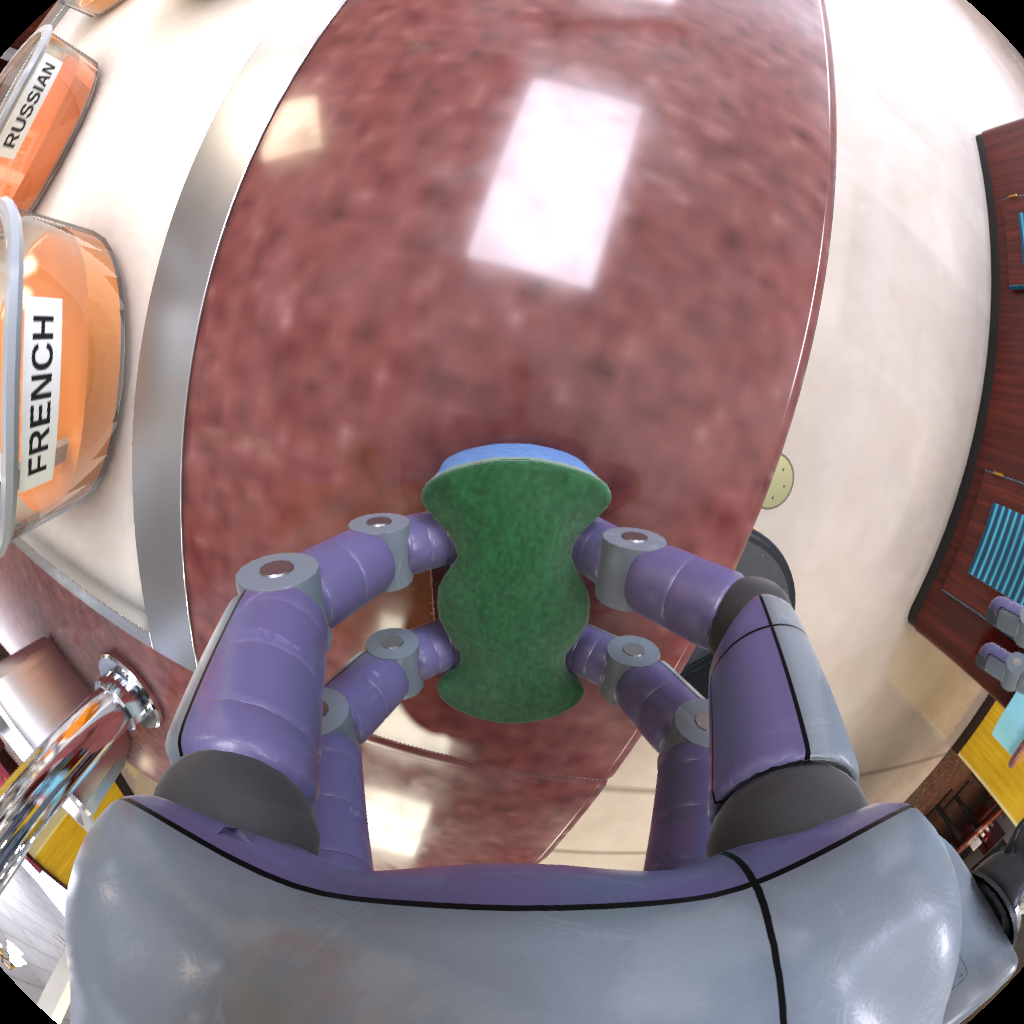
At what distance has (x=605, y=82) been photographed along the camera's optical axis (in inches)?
3.91

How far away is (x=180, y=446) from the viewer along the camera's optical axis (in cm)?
14.6

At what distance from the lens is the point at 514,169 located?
4.54 inches

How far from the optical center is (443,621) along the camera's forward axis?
0.137m

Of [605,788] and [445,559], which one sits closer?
[445,559]

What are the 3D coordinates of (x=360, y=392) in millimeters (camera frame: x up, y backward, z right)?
(44, -142, -56)

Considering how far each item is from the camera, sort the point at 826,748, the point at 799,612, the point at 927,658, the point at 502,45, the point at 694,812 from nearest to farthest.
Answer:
1. the point at 826,748
2. the point at 694,812
3. the point at 502,45
4. the point at 799,612
5. the point at 927,658

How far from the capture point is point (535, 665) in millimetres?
135

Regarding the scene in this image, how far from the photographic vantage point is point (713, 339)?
13.3cm

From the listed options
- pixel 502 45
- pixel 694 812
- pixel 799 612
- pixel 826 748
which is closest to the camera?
pixel 826 748

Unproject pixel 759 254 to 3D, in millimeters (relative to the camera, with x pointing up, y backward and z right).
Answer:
(102, -121, 98)

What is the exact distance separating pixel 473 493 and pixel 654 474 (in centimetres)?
7.2

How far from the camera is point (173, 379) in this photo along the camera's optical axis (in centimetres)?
13.6

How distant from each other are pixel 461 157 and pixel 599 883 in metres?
0.189

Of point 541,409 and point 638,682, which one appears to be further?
point 541,409

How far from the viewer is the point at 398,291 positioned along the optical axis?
13.1 cm

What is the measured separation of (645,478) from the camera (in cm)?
15.0

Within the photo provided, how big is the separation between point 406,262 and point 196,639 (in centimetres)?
22.3

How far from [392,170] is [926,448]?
176.1cm

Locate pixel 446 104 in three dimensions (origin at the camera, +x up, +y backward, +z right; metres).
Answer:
(0.161, -0.105, -0.026)

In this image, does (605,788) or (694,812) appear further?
(605,788)

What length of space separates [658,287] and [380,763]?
0.892 feet

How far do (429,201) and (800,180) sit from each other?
0.526 ft
